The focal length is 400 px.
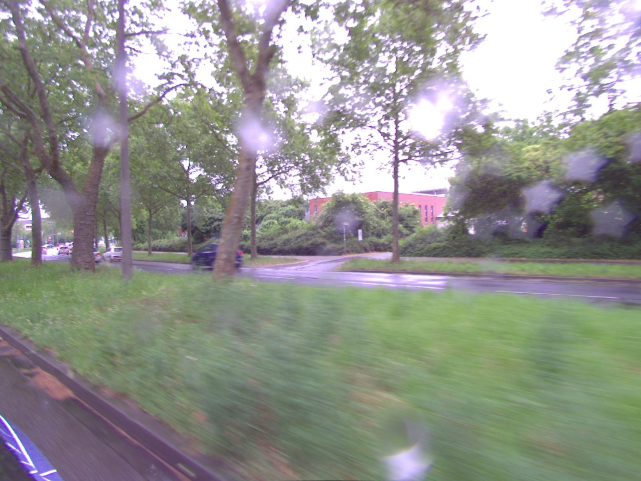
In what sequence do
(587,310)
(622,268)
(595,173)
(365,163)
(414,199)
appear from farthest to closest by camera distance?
(414,199) → (365,163) → (595,173) → (622,268) → (587,310)

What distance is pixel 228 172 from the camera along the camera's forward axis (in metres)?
34.8

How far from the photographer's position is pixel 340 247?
32.0 metres

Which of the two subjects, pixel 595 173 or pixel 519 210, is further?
pixel 519 210

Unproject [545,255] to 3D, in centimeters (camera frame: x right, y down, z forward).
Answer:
(1188, 77, 2069)

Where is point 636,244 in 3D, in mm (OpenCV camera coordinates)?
(14814, 184, 18276)

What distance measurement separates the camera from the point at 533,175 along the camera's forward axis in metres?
21.9

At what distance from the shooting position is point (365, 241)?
34.2 metres

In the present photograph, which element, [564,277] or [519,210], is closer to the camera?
[564,277]

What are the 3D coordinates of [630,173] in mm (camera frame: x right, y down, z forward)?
(14081, -2960, 17688)

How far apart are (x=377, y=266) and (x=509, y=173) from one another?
361 inches

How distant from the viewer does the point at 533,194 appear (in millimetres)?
24655

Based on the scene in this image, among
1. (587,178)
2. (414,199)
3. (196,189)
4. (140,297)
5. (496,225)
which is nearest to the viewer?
(140,297)

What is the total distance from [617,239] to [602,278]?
1027cm

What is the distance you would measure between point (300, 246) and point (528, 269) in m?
21.6

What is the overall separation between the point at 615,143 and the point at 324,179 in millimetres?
17142

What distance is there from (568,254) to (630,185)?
4254mm

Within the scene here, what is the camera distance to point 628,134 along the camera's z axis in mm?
16612

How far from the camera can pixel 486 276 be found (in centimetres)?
1600

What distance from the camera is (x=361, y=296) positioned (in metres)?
7.12

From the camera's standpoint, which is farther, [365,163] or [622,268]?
[365,163]

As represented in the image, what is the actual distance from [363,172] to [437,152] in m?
5.28

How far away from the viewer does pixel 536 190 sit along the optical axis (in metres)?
24.6
